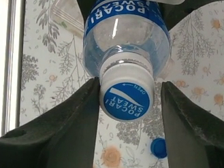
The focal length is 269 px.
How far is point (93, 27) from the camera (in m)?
0.170
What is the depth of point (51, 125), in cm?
8.3
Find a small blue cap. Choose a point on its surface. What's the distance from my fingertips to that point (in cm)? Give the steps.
Where the fingertips would meet: at (130, 86), depth ≈ 14.9 cm
Small blue cap: at (158, 147), depth ≈ 43.3 cm
Forward = object depth - fingertip depth = 43.3 - 14.9 = 28.4 cm
Right of the fingertips ≈ 4.2 cm
Down from the fingertips ≈ 13.5 cm
Straight-line distance = √(forward² + right² + down²) = √(28.4² + 4.2² + 13.5²) = 31.7 cm
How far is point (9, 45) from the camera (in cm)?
40.4
